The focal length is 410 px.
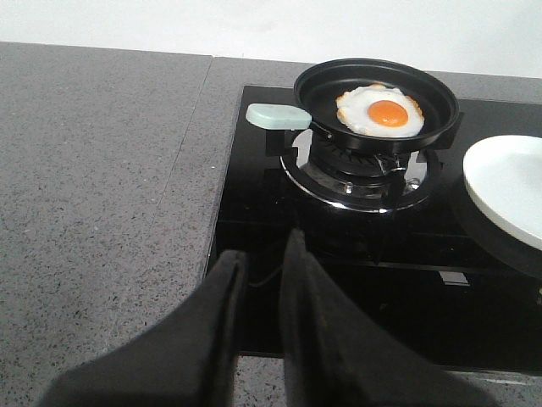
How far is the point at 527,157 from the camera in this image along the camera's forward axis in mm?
486

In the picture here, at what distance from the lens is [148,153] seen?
48.2cm

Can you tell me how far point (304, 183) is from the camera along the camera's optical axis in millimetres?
431

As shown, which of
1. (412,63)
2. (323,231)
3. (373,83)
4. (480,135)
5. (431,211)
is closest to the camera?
(323,231)

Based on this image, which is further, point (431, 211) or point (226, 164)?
point (226, 164)

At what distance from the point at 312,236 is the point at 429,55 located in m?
0.44

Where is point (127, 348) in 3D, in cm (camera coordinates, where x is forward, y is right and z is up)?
(6.8, -2.4, -2.7)

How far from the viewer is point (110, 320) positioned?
32.0 centimetres

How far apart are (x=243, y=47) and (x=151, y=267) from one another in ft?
1.45

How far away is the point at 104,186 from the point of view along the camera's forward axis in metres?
0.44

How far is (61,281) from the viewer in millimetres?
345

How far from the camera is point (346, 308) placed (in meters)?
0.09

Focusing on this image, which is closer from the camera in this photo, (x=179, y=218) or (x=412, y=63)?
(x=179, y=218)

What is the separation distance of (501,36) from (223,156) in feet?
1.59

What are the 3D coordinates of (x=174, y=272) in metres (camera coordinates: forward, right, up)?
(0.355, -0.083, -0.075)

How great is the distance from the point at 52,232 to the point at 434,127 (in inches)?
14.92

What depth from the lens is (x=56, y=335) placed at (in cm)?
30.8

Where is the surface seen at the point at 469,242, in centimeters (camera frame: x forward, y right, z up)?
(39.0, 18.5, -5.4)

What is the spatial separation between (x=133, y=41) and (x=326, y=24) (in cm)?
31.5

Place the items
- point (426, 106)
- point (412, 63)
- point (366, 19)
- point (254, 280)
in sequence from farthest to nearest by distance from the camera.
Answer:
point (412, 63) → point (366, 19) → point (426, 106) → point (254, 280)

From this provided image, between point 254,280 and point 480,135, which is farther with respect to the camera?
point 480,135

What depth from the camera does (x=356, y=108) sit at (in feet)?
1.41

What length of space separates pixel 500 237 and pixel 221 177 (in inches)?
11.21
